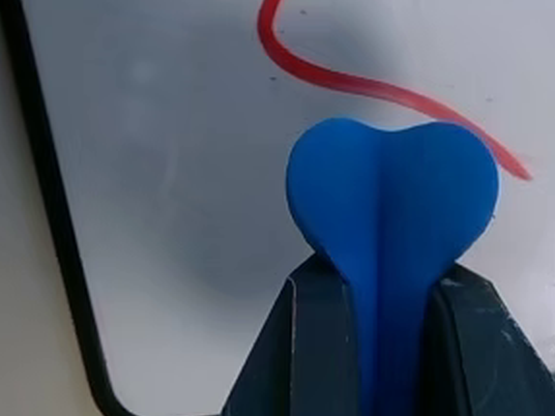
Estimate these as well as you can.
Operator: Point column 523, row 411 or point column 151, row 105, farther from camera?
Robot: Point column 151, row 105 sits farther back.
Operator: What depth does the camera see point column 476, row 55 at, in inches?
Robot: Approximately 6.1in.
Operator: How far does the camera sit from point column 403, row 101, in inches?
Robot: It's roughly 6.2in from the lens.
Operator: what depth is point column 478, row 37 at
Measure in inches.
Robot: The camera is 6.0in from point column 478, row 37.
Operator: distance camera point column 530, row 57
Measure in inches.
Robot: About 6.0in.
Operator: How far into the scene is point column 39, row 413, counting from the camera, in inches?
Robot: 6.3in, roughly.
